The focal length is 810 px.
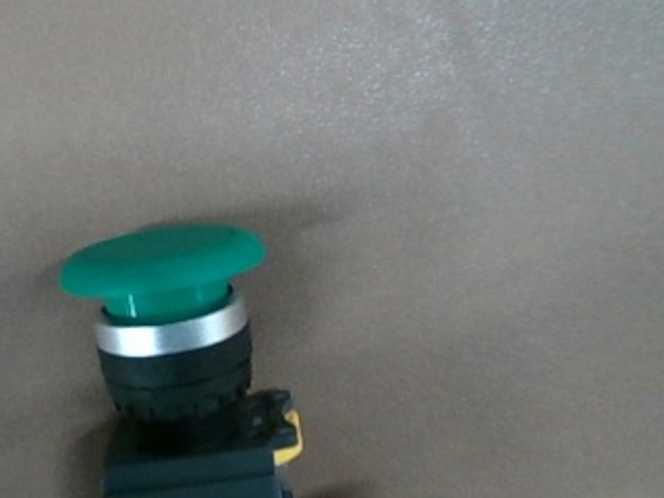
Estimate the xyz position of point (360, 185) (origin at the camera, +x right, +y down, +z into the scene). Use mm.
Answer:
(5, -13, 163)

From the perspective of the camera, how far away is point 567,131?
16.7cm

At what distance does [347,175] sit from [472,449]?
63 millimetres

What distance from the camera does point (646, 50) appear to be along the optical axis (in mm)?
166

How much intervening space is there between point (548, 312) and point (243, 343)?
0.065 meters

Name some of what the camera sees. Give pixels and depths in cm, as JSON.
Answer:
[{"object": "button", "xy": [167, 289], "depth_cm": 13.9}]

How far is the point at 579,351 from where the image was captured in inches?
6.79

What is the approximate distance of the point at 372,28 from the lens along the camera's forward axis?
16.0cm

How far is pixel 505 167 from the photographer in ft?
0.545

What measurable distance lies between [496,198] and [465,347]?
0.031 m

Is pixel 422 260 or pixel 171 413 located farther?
pixel 422 260

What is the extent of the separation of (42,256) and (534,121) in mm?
103

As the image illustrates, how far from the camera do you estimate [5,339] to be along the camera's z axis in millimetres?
159

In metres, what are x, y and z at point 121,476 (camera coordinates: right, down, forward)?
(-0.037, 0.040, 0.139)

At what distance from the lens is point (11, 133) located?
155 millimetres

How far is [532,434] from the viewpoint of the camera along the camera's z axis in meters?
0.174

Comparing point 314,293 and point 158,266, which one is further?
point 314,293
